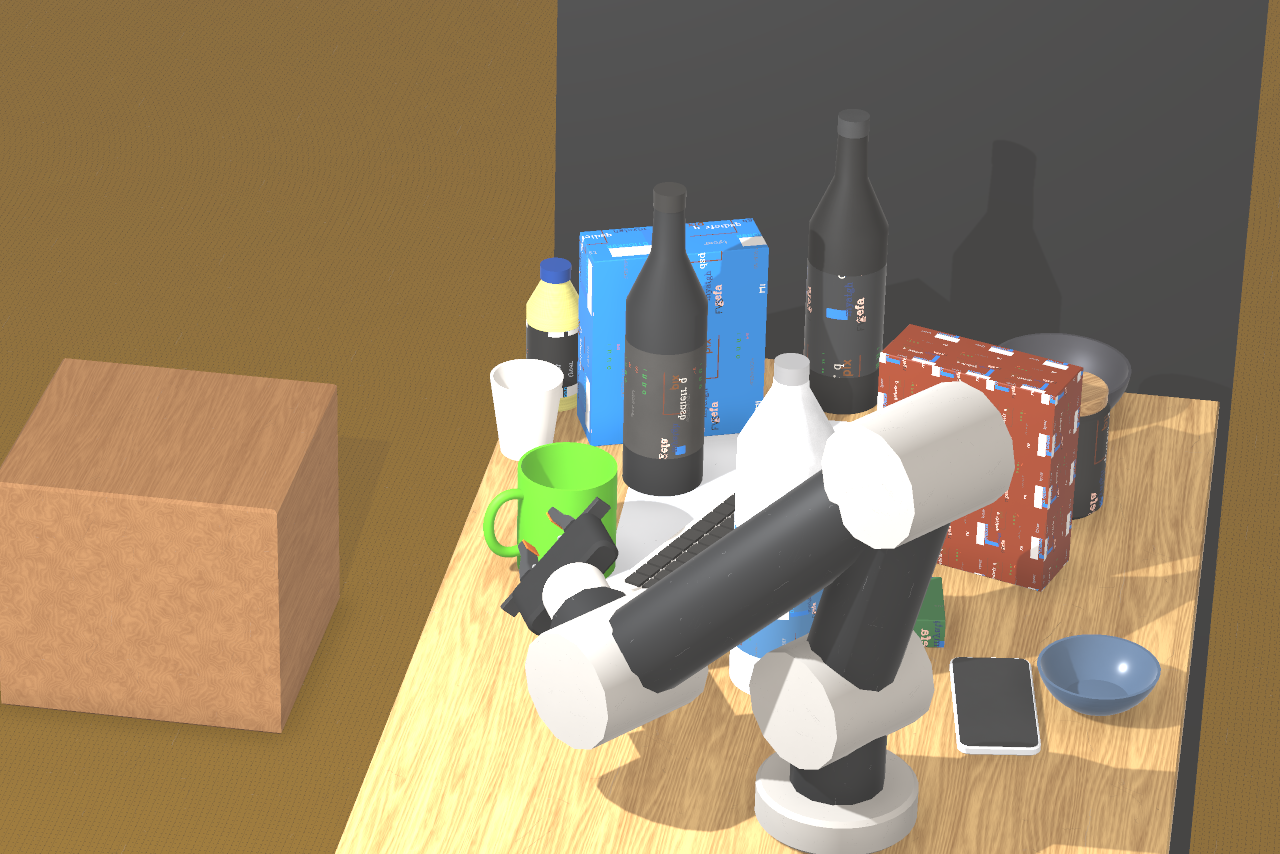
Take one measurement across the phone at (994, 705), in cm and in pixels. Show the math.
Real size ≈ 7.2 cm
Opposite edges: (954, 710), (1035, 702)
Size in pixels = √((1035 - 954)² + (710 - 702)²) = 81 px
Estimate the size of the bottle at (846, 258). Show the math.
Real size ≈ 30.7 cm
Opposite edges: (839, 413), (854, 109)
Size in pixels = √((854 - 839)² + (413 - 109)²) = 304 px
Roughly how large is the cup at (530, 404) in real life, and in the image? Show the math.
Real size ≈ 8.8 cm
Opposite edges: (524, 359), (536, 446)
Size in pixels = √((536 - 524)² + (446 - 359)²) = 88 px
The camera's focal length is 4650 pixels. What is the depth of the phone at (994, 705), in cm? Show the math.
Distance = focal length · real size / size in pixels = 4650 · 7.2 / 81 = 413.3 cm
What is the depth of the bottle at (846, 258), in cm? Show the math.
Distance = focal length · real size / size in pixels = 4650 · 30.7 / 304 = 469.6 cm
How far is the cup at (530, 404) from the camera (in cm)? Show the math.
Distance = focal length · real size / size in pixels = 4650 · 8.8 / 88 = 465.0 cm
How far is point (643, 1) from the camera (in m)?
4.588
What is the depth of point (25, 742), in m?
5.644
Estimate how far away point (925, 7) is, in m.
4.542
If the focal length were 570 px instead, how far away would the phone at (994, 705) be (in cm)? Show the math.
Distance = focal length · real size / size in pixels = 570 · 7.2 / 81 = 50.7 cm
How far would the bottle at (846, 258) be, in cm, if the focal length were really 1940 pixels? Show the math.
Distance = focal length · real size / size in pixels = 1940 · 30.7 / 304 = 195.9 cm
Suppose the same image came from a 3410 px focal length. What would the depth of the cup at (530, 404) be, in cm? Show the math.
Distance = focal length · real size / size in pixels = 3410 · 8.8 / 88 = 341.0 cm
